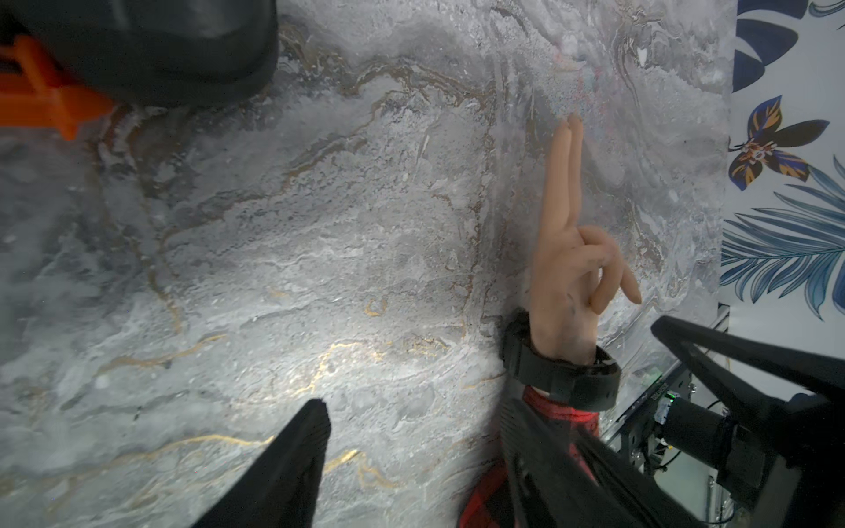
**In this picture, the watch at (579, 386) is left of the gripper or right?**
Confirmed: right.

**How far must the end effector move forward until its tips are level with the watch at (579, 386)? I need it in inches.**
3.4 inches along the approach axis.

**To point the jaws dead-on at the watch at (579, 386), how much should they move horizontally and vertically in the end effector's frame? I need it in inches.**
It's 4.6 inches right and 3.5 inches down.

